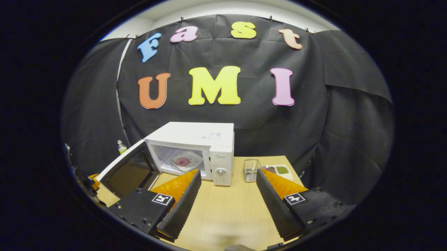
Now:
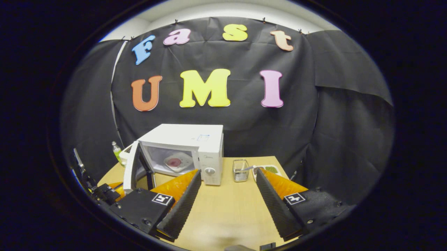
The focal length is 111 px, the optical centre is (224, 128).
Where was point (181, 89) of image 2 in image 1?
[190, 86]
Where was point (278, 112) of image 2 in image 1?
[289, 110]
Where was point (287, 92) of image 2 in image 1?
[298, 90]
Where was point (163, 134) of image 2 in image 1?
[171, 132]
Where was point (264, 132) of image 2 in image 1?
[275, 131]
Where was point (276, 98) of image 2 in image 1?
[287, 96]
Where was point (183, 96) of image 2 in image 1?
[192, 94]
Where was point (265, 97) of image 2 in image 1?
[276, 95]
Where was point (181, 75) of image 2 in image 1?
[190, 72]
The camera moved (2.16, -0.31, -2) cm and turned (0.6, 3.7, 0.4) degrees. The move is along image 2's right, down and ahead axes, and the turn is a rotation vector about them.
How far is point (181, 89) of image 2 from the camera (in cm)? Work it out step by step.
Match in image 1: (190, 86)
Lens distortion: too large to triangulate
Estimated depth ≈ 70.7 cm
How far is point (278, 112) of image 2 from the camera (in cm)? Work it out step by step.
Match in image 1: (289, 110)
Lens distortion: too large to triangulate
Estimated depth ≈ 73.5 cm
